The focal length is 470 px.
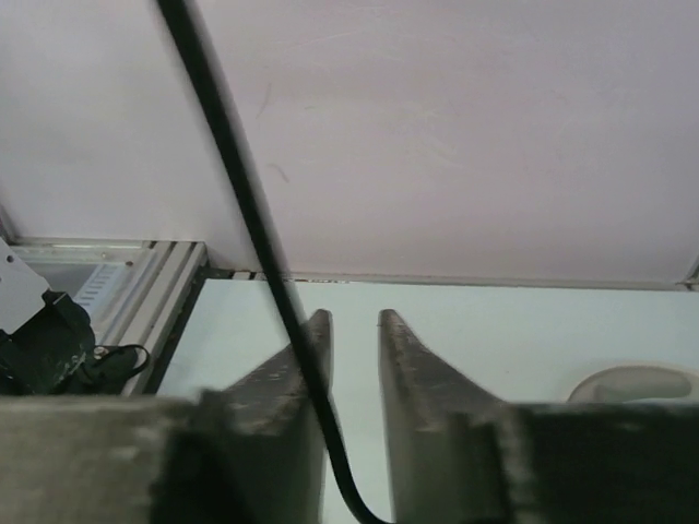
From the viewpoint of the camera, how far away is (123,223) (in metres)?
0.679

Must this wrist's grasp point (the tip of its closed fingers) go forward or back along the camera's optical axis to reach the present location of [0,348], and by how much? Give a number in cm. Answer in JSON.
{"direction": "forward", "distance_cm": 17.8}

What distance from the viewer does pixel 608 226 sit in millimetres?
643

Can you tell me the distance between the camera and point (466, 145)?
22.98 inches

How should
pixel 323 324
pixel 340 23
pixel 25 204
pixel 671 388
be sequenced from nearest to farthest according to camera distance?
pixel 323 324 → pixel 671 388 → pixel 340 23 → pixel 25 204

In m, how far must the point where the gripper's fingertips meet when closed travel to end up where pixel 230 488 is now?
0.103

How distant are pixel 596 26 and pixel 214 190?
0.496m

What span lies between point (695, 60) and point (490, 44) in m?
0.228

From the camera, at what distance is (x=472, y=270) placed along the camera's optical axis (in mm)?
697

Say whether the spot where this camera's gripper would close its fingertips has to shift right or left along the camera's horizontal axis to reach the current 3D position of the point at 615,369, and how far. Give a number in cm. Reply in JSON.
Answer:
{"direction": "right", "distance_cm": 25.1}

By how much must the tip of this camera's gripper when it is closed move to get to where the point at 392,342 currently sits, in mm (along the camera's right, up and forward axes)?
(9, -1, -39)

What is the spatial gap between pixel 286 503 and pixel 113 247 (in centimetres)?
70.1

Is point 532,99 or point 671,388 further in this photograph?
point 532,99

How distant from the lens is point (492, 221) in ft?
2.122

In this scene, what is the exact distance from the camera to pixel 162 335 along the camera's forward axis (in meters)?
0.542

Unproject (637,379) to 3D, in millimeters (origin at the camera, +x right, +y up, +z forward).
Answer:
(271, -110, 435)

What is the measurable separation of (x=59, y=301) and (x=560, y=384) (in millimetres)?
474

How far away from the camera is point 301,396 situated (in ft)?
0.269

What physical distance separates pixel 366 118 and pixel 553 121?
225mm

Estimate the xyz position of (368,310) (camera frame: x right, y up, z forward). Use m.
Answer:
(0.024, -0.059, 0.577)

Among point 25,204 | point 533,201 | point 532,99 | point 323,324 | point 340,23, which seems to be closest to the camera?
point 323,324

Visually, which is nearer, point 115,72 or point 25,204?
point 115,72

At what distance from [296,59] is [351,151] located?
126 mm

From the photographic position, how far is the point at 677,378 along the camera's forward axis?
0.425 m

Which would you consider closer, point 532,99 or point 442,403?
point 442,403

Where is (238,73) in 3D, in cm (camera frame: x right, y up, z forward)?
(-12.8, 21.9, 54.5)

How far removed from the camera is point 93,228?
0.687 metres
